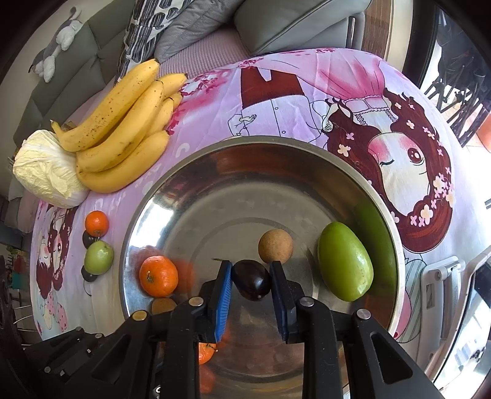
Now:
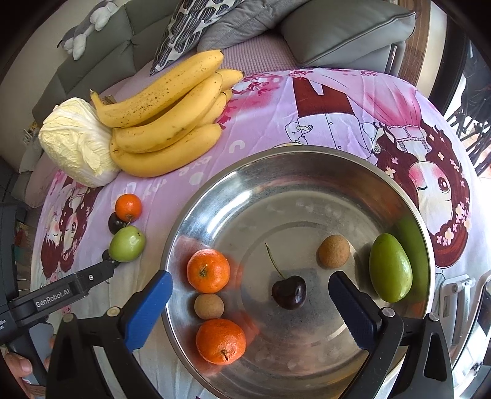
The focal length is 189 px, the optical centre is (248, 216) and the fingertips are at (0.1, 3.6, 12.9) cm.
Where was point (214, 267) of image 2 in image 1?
[159, 272]
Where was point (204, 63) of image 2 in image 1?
[139, 76]
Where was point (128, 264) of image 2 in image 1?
[103, 276]
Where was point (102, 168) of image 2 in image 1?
[71, 190]
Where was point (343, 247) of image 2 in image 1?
[280, 242]
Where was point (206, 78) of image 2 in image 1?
[145, 89]
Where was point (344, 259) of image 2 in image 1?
[284, 255]
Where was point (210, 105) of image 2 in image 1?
[153, 114]
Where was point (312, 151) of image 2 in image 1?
[245, 142]
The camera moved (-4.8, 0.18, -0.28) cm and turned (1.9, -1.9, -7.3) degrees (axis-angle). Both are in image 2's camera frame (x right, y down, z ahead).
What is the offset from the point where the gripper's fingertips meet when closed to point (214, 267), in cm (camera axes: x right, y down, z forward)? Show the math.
Match in image 1: (159, 272)
Lens distortion: too large to triangulate
Depth ≈ 14.4 cm
Right of the camera ≈ -2.8 cm
Down from the camera ≈ 4.0 cm
From the fingertips = (right, down, depth) − fingertips = (-2.8, 4.0, 14.4) − (0.1, 3.6, 12.9) = (-2.9, 0.4, 1.5) cm
Would closing now pinch that exact spot? maybe
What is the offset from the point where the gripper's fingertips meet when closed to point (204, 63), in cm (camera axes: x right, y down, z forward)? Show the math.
Match in image 1: (139, 76)
Lens distortion: too large to triangulate
Depth ≈ 15.5 cm
Right of the camera ≈ -5.0 cm
Down from the camera ≈ -17.1 cm
From the fingertips = (right, down, depth) − fingertips = (-5.0, -17.1, 15.5) − (0.1, 3.6, 12.9) = (-5.1, -20.7, 2.6) cm
Would closing now pinch that exact spot? no
